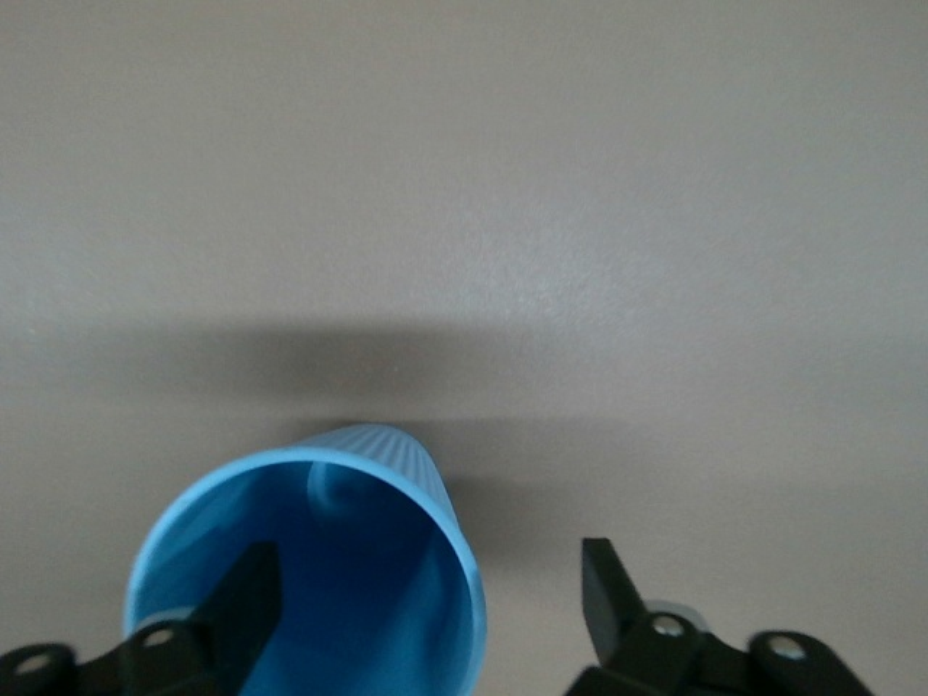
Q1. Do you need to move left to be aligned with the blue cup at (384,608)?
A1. Yes

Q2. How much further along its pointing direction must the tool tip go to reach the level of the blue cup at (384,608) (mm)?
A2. 28

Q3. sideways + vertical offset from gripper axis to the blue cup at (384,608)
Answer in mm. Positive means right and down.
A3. (-18, 34)

